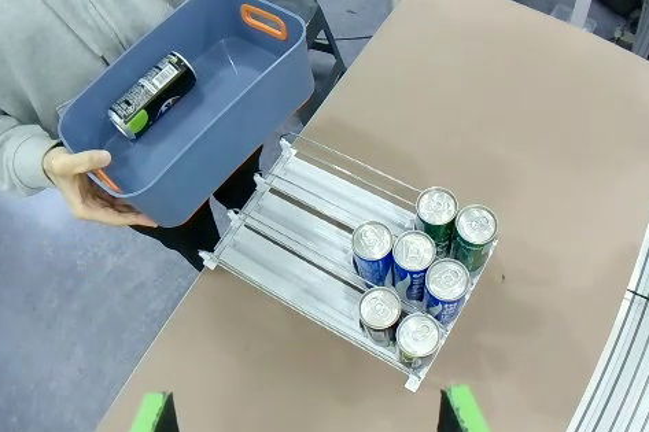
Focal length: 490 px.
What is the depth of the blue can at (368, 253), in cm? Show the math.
Actual size: about 4.6 cm
Endpoints: (353, 253), (391, 253)
Apparent size = 391 - 353 = 38 px
Distance = focal length * actual size / apparent size = 490 * 4.6 / 38 = 59.3 cm
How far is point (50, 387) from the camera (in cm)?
169.5
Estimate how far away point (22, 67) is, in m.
0.53
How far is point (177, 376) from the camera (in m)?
0.71
